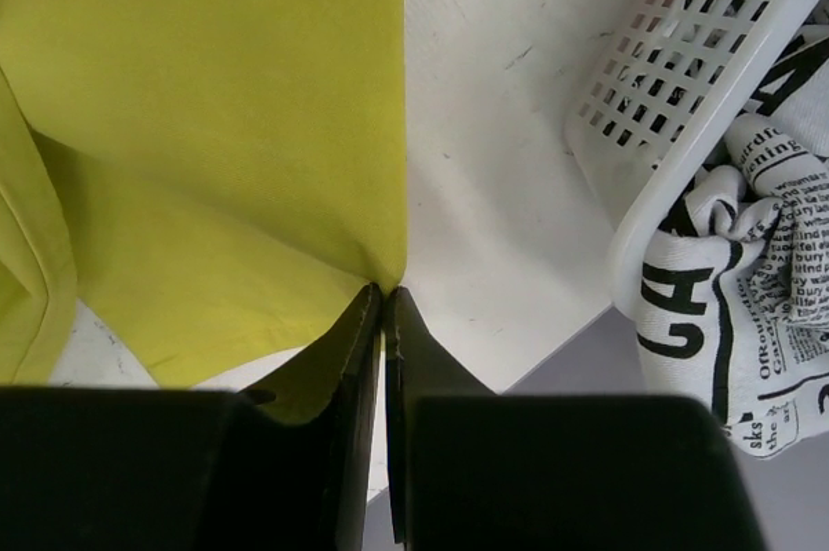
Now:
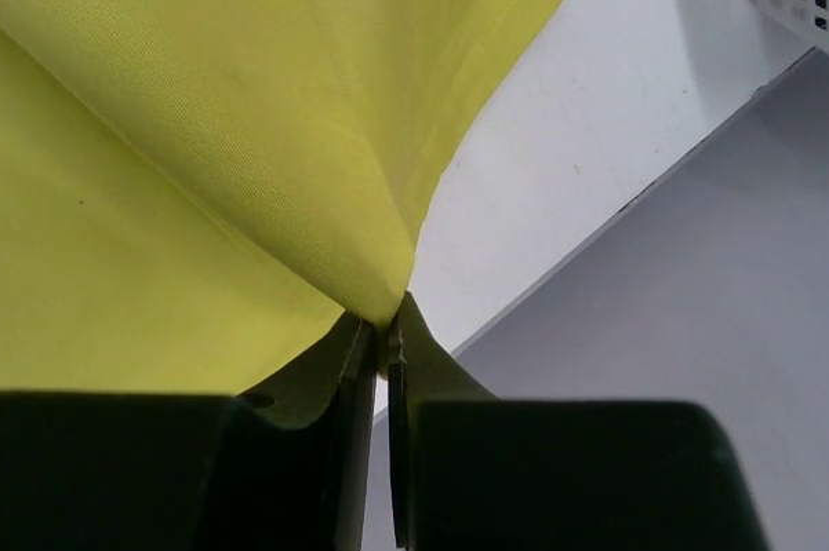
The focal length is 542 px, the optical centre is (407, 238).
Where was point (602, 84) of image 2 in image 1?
hidden
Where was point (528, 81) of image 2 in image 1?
hidden
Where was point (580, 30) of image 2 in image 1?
hidden
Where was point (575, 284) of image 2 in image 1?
hidden
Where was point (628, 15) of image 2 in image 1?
hidden
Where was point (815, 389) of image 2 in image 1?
out of view
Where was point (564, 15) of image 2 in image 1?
hidden
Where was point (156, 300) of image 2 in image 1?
[304, 343]
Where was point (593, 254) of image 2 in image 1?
hidden
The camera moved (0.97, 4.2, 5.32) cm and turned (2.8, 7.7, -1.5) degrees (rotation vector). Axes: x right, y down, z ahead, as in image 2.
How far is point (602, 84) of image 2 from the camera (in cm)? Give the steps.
In image 1: hidden, so can't triangulate
Estimated depth ≈ 26.6 cm
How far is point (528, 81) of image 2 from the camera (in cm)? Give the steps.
In image 1: hidden, so can't triangulate
Estimated depth ≈ 24.7 cm
